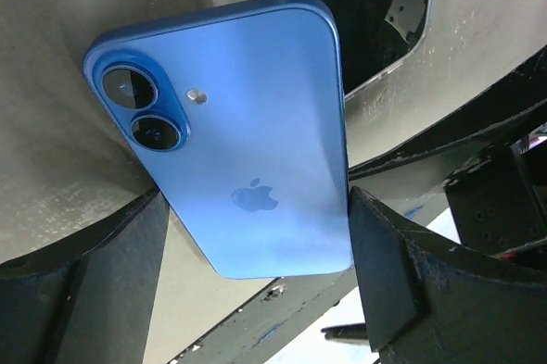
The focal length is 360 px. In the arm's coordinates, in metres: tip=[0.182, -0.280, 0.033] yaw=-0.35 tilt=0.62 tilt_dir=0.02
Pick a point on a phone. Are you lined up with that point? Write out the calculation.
Phone: at (260, 141)
Going straight down, the gripper lands at: (257, 197)
Error right in the image ≈ -0.005 m
Error up in the image ≈ 0.037 m
Image right, in the arm's axes = (cos(yaw), sin(yaw)) = (cos(-0.35), sin(-0.35)) = (0.939, -0.343)
Image up, in the arm's axes = (-sin(yaw), cos(yaw)) = (0.343, 0.939)
Move = error right · image right + error up · image up = -0.005 · (0.939, -0.343) + 0.037 · (0.343, 0.939) = (0.008, 0.036) m
Target = tip + move = (0.182, -0.280) + (0.008, 0.036) = (0.190, -0.244) m
Length of the move = √(0.008² + 0.036²) = 0.037 m
Lined up (within 0.02 m)? 0.037 ≥ 0.02, so no
